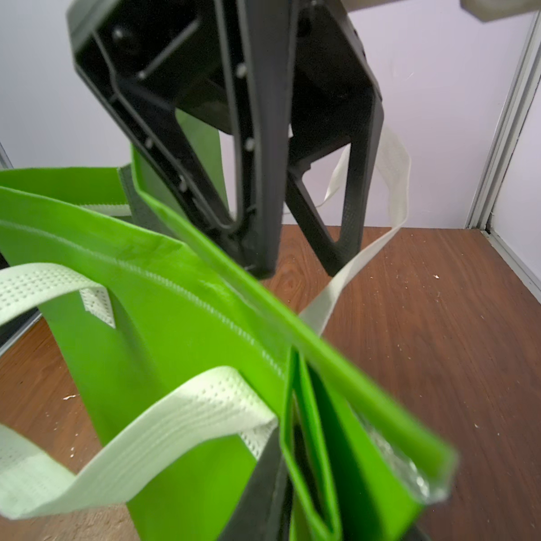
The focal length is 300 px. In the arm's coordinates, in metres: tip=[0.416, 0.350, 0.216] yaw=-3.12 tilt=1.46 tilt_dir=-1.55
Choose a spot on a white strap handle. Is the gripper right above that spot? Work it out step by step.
White strap handle: at (215, 406)
Spot straight below the gripper: (303, 444)
Offset right in the image ≈ -0.030 m
Offset up in the image ≈ 0.009 m
Image right, in the arm's axes = (cos(yaw), sin(yaw)) = (cos(-3.12), sin(-3.12)) = (-1.000, -0.022)
Image up, in the arm's axes = (-sin(yaw), cos(yaw)) = (0.022, -1.000)
Move = offset right × image right + offset up × image up = -0.030 × (-1.000, -0.022) + 0.009 × (0.022, -1.000) = (0.030, -0.008) m
New position = tip + move = (0.416, 0.350) + (0.030, -0.008) = (0.446, 0.342) m
Length of the move = √(0.030² + (-0.008)²) = 0.031 m
Lined up (within 0.02 m)? 0.031 ≥ 0.02, so no
